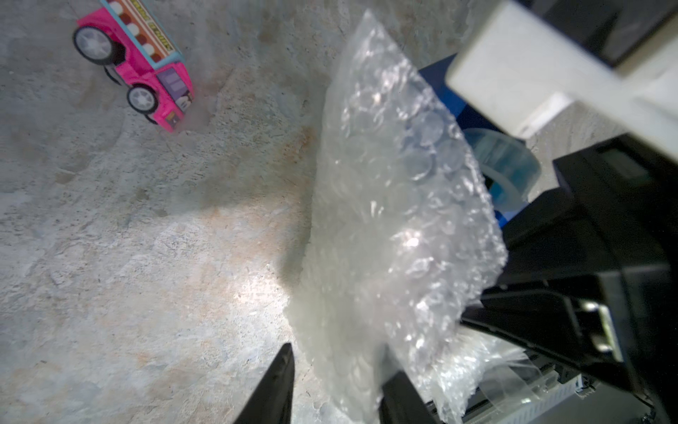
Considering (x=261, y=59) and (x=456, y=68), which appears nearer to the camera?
(x=456, y=68)

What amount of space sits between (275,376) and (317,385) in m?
0.169

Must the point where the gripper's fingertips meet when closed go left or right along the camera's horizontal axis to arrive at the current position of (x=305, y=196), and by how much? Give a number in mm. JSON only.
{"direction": "left", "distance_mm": 22}

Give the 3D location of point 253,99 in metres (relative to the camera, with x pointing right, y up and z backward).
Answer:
(-0.051, 0.067, -0.148)

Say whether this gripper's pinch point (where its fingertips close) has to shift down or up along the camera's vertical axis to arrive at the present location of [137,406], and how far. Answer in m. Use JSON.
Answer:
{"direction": "down", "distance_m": 0.074}

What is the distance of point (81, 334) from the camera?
0.143 meters

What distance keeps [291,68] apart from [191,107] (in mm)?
65

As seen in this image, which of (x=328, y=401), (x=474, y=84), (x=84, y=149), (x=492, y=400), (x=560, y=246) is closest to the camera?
(x=474, y=84)

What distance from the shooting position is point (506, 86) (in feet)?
0.202

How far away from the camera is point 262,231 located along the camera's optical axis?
165 millimetres

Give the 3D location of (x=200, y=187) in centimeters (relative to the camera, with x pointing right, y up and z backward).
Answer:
(-8.4, 1.5, -14.7)

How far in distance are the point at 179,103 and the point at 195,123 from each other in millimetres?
22

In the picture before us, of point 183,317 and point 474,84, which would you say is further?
point 183,317

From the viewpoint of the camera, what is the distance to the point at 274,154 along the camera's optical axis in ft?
0.521

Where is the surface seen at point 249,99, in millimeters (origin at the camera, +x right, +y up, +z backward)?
(-53, 66, -147)

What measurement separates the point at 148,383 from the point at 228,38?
0.705 ft

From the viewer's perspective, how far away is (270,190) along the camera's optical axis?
162 millimetres

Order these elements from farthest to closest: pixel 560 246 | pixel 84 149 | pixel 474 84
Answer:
1. pixel 84 149
2. pixel 560 246
3. pixel 474 84

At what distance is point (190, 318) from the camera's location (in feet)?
0.529

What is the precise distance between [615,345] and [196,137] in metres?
0.210

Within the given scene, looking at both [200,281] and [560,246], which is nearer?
[560,246]

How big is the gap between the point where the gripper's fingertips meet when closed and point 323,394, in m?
0.162

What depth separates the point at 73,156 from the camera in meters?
0.125

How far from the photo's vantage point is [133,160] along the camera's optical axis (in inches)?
5.24

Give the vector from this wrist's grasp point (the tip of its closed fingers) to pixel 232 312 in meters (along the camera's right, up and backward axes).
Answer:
(-0.073, -0.015, -0.074)

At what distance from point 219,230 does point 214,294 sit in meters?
0.043

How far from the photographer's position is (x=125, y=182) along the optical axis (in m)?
0.134
